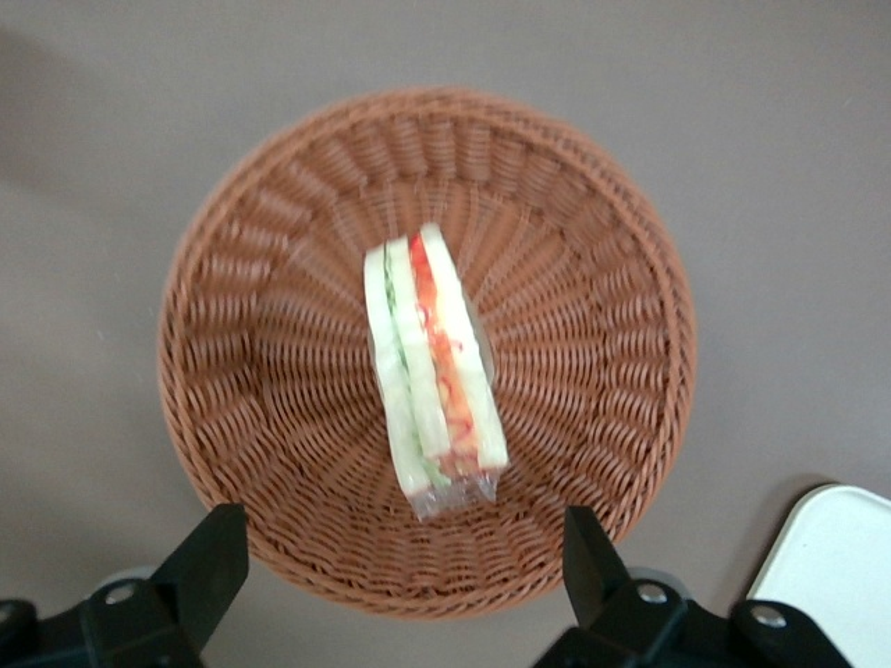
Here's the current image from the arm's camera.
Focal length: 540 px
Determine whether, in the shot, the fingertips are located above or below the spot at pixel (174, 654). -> Above.
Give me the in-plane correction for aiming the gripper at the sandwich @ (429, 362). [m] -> Right by 0.00m; up by 0.03m.
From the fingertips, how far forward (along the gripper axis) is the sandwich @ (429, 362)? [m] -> 0.07m.
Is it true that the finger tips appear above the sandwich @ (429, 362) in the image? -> No.
